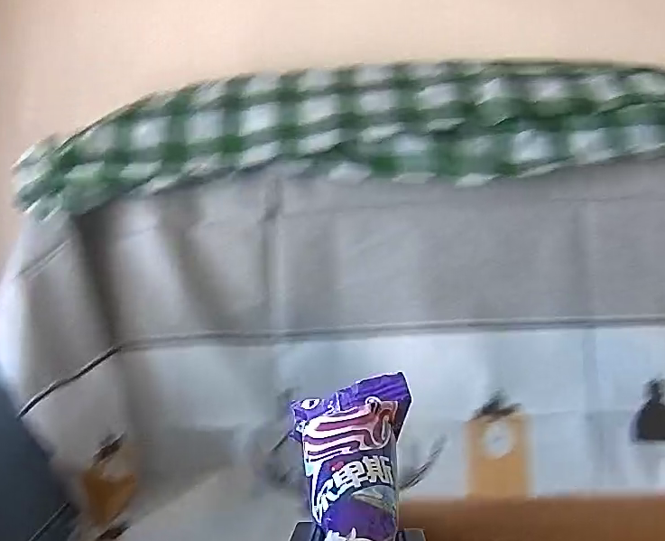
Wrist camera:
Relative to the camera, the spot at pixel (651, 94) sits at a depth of 26.2 inches.
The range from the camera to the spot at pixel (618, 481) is 23.3 inches.
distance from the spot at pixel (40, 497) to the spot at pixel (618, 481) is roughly 22.0 inches
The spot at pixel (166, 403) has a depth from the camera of 26.6 inches.
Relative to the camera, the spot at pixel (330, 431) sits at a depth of 6.0 inches.
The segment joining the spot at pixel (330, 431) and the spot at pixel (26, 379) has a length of 21.4 inches.
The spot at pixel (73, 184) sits 26.9 inches from the camera.
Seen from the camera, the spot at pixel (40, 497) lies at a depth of 22.4 inches.
